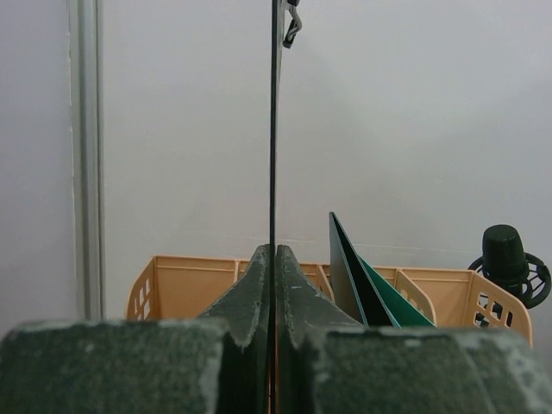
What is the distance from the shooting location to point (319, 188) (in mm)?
562

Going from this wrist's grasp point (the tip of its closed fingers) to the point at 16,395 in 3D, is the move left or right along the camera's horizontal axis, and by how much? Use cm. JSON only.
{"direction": "left", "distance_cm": 2.1}

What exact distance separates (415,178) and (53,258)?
51.5cm

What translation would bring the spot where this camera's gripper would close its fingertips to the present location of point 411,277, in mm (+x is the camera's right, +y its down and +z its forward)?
(138, 52, 227)

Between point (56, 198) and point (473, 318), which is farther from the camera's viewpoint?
point (56, 198)

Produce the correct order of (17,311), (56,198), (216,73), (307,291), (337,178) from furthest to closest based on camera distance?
(337,178) → (216,73) → (56,198) → (17,311) → (307,291)

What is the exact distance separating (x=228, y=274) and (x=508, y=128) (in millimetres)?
477

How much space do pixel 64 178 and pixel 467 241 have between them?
0.598 meters

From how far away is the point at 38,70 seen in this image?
423mm

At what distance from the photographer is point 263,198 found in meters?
0.561

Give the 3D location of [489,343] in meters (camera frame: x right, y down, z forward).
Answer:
(0.019, 0.012, 0.033)

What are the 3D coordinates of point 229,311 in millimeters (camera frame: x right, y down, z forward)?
(-10, 24, 84)

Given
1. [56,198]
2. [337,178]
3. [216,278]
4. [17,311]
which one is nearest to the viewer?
[216,278]

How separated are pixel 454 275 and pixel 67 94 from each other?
51.6cm

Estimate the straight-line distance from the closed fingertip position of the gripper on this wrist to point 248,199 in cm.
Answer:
41.5

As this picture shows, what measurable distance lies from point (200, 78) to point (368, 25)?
247mm

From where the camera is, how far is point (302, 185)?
0.560 m

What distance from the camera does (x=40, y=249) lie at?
447mm

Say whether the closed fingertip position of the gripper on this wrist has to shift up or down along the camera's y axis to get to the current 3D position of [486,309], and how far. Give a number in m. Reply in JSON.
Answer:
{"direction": "down", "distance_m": 0.080}

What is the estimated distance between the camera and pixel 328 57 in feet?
1.721

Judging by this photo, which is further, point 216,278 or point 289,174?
point 289,174

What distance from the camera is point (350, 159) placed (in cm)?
55.5

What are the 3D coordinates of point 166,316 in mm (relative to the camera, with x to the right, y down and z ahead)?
(-107, 107, 364)

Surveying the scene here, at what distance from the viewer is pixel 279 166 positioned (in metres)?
0.553

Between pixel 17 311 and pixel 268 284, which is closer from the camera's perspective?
pixel 268 284

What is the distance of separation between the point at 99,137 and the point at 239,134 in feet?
0.649

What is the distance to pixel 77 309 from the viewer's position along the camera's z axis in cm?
54.7
